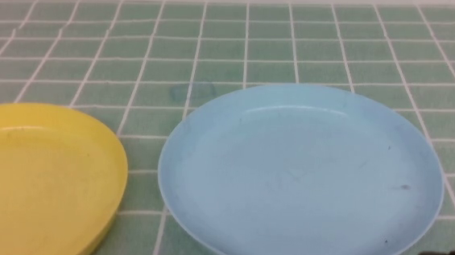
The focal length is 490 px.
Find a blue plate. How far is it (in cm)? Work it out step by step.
Position in the image: (299, 178)
Endpoints: (158, 163), (443, 198)
Size in the image = √((443 − 158)² + (198 − 163)²) = 287 px
True size ≈ 18.7 cm
Depth = focal length × true size / size in the image = 490 × 18.7 / 287 = 31.9 cm
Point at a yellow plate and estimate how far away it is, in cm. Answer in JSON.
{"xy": [51, 188], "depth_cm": 33.2}
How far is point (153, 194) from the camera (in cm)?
33.2
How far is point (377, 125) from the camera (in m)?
0.379
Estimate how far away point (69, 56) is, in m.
0.456
